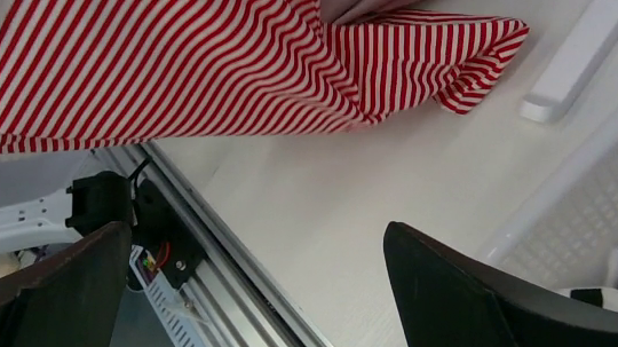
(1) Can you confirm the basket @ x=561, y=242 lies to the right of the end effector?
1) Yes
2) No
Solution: 1
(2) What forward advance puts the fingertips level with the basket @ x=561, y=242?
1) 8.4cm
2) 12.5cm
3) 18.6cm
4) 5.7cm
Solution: 1
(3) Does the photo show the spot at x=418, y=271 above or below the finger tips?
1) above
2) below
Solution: 2
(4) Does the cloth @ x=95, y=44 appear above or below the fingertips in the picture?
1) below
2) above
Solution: 2
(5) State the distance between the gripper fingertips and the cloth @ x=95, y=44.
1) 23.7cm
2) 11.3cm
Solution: 1
